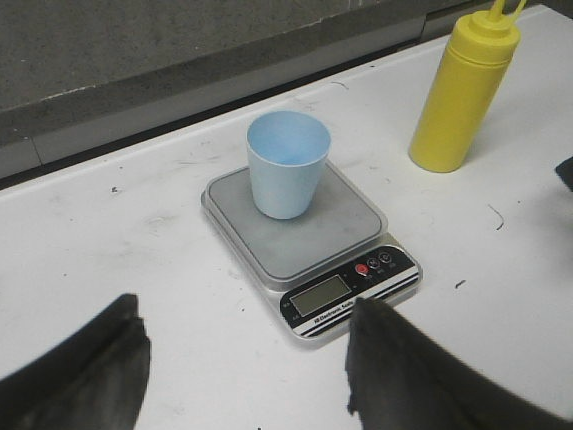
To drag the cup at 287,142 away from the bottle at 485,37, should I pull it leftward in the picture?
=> Yes
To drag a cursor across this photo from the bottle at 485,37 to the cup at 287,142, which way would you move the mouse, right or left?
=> Left
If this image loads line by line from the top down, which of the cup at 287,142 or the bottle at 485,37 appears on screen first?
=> The bottle
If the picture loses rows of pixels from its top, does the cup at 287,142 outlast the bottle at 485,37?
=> Yes
